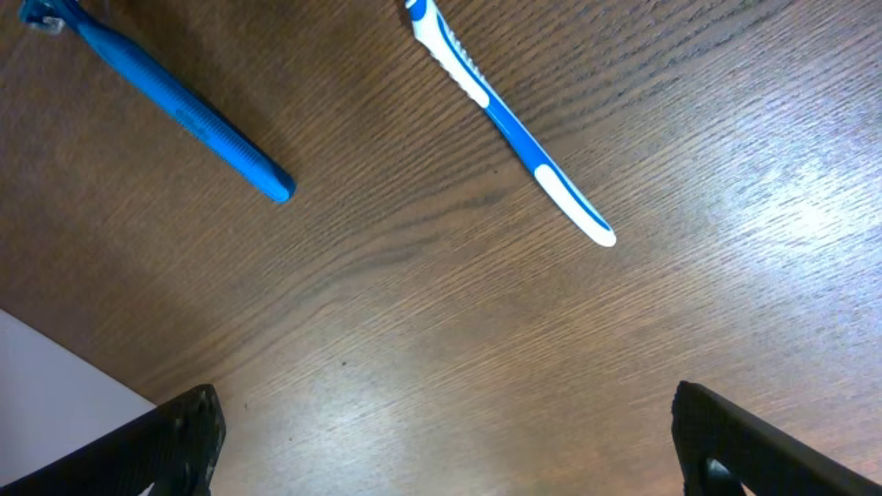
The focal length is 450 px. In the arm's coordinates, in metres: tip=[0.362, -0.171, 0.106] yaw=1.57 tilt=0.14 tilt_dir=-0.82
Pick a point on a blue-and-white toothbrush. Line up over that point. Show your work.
Blue-and-white toothbrush: at (433, 33)
Spot straight below the gripper: (465, 195)
Error right in the image ≈ -0.012 m
Error up in the image ≈ 0.065 m
Image right, in the arm's axes = (cos(yaw), sin(yaw)) = (cos(1.57), sin(1.57)) = (0.001, 1.000)
Image up, in the arm's axes = (-sin(yaw), cos(yaw)) = (-1.000, 0.001)
Move = error right * image right + error up * image up = -0.012 * (0.001, 1.000) + 0.065 * (-1.000, 0.001) = (-0.065, -0.012) m
New position = tip + move = (0.362, -0.171) + (-0.065, -0.012) = (0.297, -0.183) m
Distance to move = sqrt((-0.065)^2 + (-0.012)^2) = 0.066 m
Already lined up (within 0.02 m)? 0.066 >= 0.02, so no
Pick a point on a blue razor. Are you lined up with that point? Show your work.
Blue razor: at (145, 73)
Spot straight below the gripper: (465, 195)
Error right in the image ≈ -0.120 m
Error up in the image ≈ 0.051 m
Image right, in the arm's axes = (cos(yaw), sin(yaw)) = (cos(1.57), sin(1.57)) = (0.001, 1.000)
Image up, in the arm's axes = (-sin(yaw), cos(yaw)) = (-1.000, 0.001)
Move = error right * image right + error up * image up = -0.120 * (0.001, 1.000) + 0.051 * (-1.000, 0.001) = (-0.051, -0.120) m
New position = tip + move = (0.362, -0.171) + (-0.051, -0.120) = (0.311, -0.291) m
Distance to move = sqrt((-0.051)^2 + (-0.120)^2) = 0.130 m
Lined up (within 0.02 m)? 0.130 >= 0.02, so no
